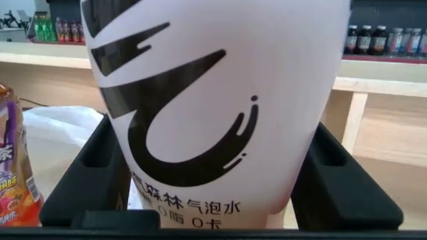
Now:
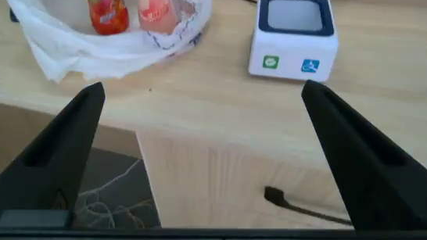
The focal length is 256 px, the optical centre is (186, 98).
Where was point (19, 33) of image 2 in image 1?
out of view
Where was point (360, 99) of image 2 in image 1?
out of view
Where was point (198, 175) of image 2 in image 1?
out of view
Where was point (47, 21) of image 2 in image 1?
out of view
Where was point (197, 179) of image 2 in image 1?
out of view
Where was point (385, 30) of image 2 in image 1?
out of view
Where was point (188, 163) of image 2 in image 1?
out of view
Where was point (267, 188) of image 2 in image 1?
out of view
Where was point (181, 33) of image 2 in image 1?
out of view
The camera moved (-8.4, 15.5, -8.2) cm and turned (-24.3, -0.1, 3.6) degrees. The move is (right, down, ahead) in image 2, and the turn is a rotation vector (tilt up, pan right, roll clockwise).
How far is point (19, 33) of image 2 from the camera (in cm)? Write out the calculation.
In image 1: out of view, so can't triangulate
Depth ≈ 45.9 cm
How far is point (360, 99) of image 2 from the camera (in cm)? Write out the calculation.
In image 1: out of view, so can't triangulate
Depth ≈ 31.2 cm
